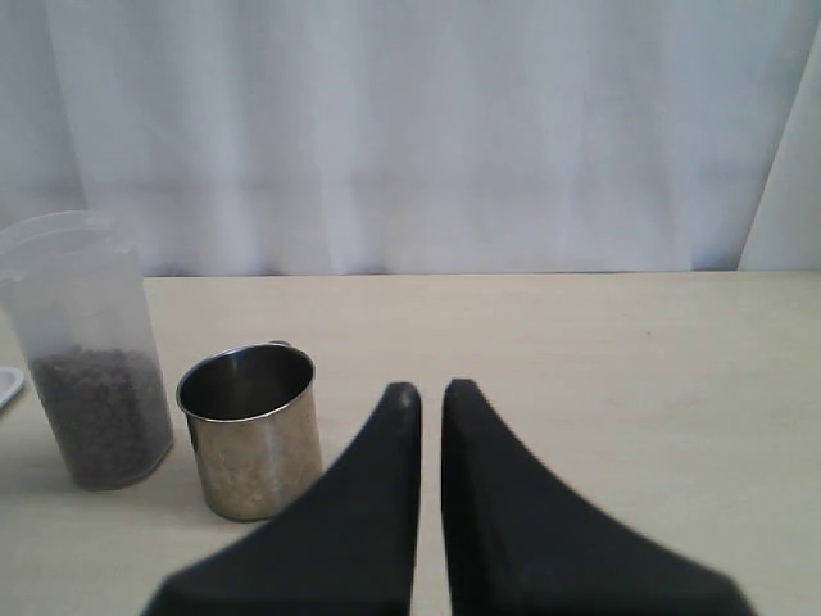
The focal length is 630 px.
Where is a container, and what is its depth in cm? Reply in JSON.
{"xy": [72, 295], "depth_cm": 36.5}
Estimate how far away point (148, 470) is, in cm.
44.4
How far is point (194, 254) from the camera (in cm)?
75.8
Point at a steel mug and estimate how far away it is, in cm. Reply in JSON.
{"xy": [246, 398], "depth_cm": 44.9}
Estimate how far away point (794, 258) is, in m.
0.723
